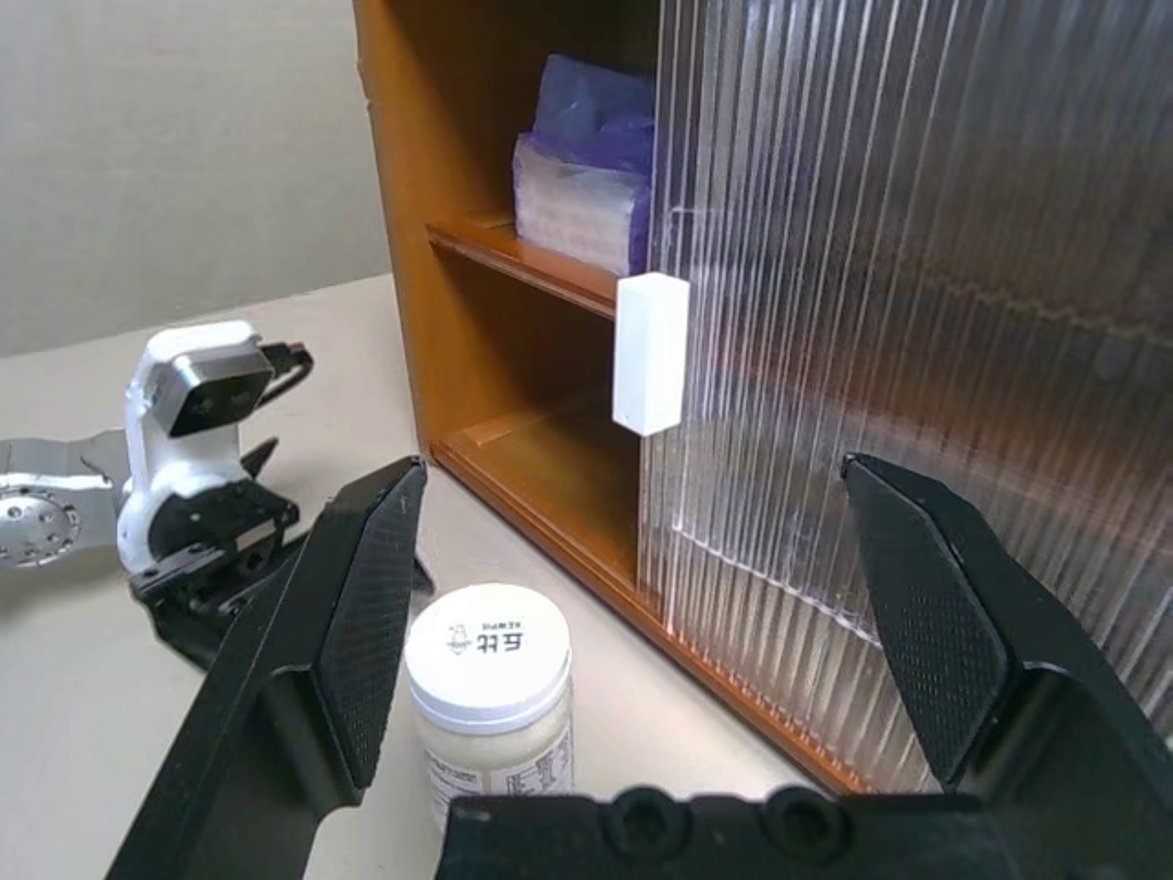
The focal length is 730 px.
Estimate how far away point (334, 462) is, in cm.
44.1
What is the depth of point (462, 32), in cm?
33.8
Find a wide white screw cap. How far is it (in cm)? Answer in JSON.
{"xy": [490, 693], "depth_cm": 19.4}
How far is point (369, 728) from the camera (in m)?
0.08
